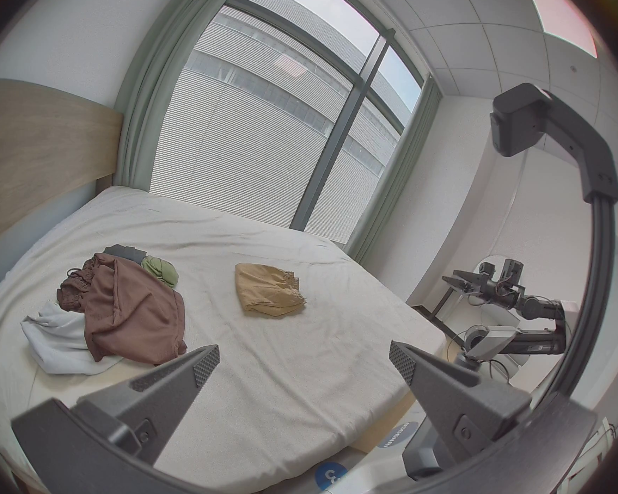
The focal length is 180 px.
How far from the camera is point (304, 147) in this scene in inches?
62.18

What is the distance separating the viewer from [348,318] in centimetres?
71.7

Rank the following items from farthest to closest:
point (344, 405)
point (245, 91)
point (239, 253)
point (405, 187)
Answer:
point (405, 187) → point (245, 91) → point (239, 253) → point (344, 405)

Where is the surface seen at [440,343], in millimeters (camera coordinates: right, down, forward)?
(779, 553, 854)

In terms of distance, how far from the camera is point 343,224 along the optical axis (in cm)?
211.2

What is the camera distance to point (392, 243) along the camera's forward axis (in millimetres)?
2212

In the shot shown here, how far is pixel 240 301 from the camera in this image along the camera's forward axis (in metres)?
0.535

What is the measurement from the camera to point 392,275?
2145mm

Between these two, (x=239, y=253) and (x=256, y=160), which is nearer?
(x=239, y=253)

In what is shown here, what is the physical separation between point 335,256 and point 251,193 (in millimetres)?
905

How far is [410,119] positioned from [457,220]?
4.292 ft

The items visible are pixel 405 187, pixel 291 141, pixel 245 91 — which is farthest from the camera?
pixel 405 187

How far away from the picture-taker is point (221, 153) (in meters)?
1.233

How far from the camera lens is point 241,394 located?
28.7cm

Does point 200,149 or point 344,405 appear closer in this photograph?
point 344,405

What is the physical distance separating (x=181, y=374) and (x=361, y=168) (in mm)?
2140

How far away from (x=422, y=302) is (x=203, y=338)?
283.6 centimetres

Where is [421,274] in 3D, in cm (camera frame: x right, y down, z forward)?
(130.8, 30.5, 191.5)

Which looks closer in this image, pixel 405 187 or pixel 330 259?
pixel 330 259

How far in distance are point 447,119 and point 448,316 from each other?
2.671 m

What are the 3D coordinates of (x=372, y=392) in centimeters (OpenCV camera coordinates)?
(18.4, 41.1, 41.3)

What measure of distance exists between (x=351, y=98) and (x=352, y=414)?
2233mm

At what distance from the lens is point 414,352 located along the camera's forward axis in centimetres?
7.0
